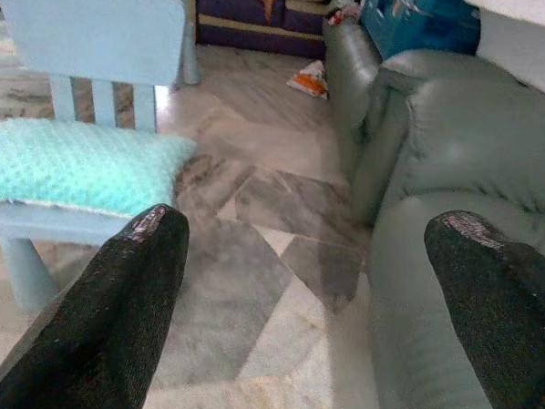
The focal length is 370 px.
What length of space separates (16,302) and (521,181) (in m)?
1.03

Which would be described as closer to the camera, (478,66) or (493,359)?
(493,359)

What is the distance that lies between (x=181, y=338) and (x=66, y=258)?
1.225 feet

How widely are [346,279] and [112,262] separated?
3.203 feet

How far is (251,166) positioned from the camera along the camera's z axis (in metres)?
1.32

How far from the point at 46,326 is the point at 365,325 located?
0.93m

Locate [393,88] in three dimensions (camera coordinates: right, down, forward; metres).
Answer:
(0.290, -0.277, 0.875)

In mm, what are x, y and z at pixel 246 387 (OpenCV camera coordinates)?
(-52, 378, 771)

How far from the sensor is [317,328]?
886mm

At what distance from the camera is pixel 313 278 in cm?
98.9

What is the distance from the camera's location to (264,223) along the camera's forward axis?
1117mm

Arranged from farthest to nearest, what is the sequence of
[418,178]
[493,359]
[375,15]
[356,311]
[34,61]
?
[375,15] → [356,311] → [34,61] → [418,178] → [493,359]

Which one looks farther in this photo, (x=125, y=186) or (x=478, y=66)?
(x=478, y=66)

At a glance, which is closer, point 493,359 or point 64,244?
point 493,359

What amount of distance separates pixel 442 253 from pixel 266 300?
863 mm

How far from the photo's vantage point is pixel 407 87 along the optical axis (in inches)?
31.84

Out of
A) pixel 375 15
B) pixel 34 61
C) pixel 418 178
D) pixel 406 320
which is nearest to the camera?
pixel 406 320

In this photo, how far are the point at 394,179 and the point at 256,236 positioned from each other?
444mm

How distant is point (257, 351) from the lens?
829 millimetres

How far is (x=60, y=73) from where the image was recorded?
75.7cm

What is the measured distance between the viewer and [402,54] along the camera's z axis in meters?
0.86

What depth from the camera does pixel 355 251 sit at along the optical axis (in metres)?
1.07

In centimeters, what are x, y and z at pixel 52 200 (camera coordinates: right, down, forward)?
(-39.0, -0.6, 66.4)
